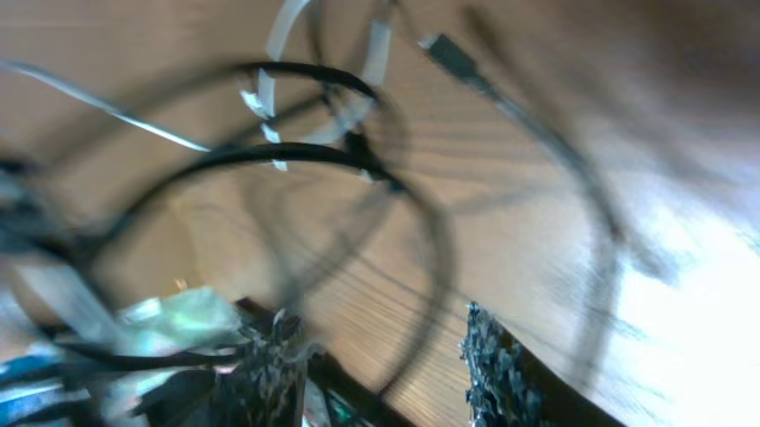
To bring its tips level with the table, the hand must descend 10 cm.
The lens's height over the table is 15 cm.
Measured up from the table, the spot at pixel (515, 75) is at 0 cm.
